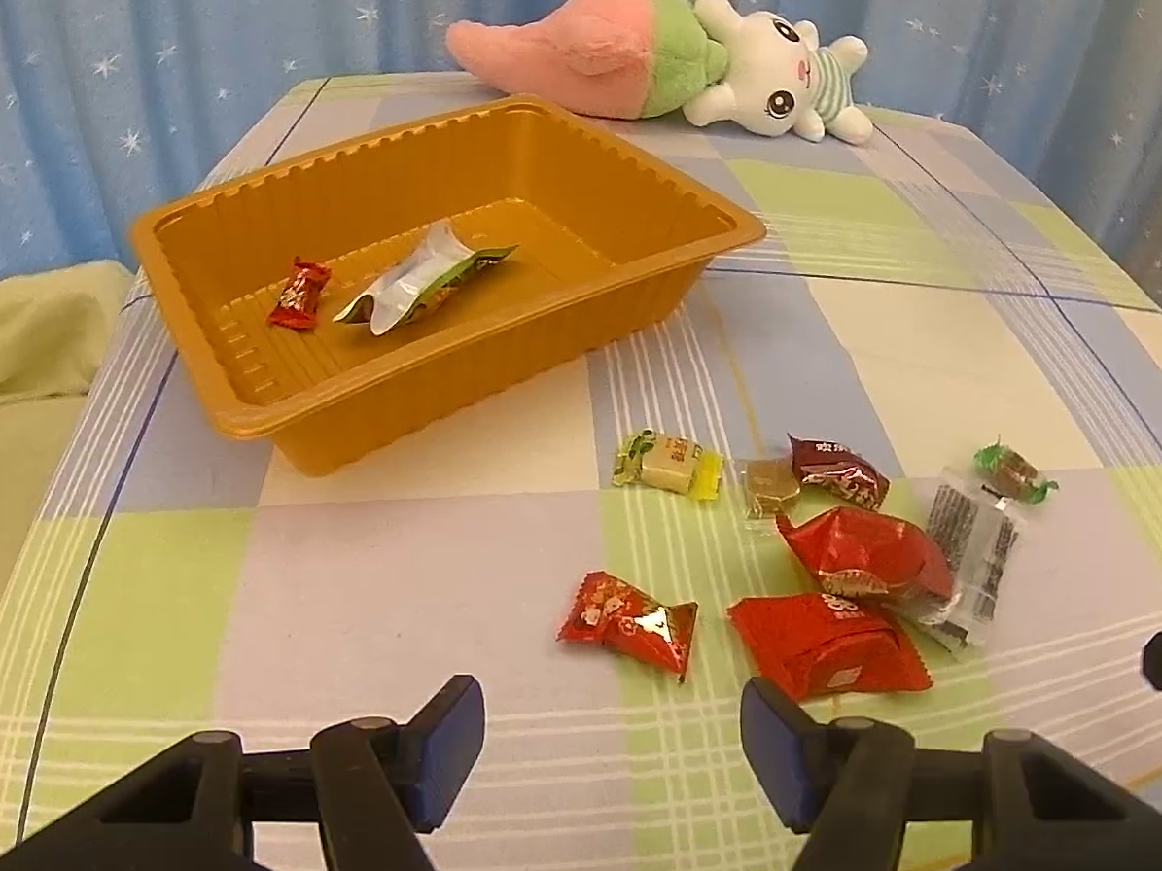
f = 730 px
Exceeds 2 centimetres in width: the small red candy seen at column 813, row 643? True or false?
true
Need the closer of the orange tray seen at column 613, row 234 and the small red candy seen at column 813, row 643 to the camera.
the small red candy
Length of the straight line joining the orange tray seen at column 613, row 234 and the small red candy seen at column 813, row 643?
approx. 278 millimetres
